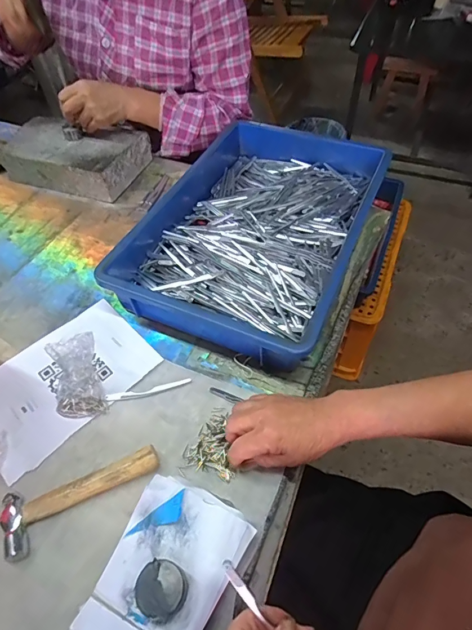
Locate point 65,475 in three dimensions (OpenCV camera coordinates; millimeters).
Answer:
(-178, 168, 413)

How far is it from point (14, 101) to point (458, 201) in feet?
6.54

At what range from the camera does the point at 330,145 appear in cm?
66.6

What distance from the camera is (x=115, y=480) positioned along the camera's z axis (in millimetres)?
403

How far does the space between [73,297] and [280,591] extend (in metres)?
0.45

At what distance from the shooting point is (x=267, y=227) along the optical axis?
0.60 m

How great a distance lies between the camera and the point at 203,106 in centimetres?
72.2

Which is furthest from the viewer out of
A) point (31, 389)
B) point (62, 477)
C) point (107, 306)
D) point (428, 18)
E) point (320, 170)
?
point (428, 18)

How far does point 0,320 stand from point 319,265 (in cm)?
44.9

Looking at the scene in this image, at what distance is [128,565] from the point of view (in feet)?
1.09

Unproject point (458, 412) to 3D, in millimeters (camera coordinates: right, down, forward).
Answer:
(194, 84, 344)

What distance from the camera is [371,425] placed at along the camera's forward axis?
1.203 feet

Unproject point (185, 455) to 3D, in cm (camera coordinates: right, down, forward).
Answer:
(-5.5, 15.2, 42.9)

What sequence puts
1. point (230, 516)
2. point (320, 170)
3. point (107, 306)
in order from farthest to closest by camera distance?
1. point (320, 170)
2. point (107, 306)
3. point (230, 516)

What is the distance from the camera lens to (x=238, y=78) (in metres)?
0.72

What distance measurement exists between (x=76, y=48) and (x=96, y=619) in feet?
2.88

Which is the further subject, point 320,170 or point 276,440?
point 320,170

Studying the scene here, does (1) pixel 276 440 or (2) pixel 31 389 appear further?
(2) pixel 31 389

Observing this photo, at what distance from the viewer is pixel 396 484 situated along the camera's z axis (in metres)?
0.91

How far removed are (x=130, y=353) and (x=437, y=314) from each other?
0.98 meters

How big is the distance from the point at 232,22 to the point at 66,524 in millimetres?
762

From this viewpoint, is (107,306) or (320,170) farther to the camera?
(320,170)

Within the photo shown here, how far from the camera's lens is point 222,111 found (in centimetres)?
74.3
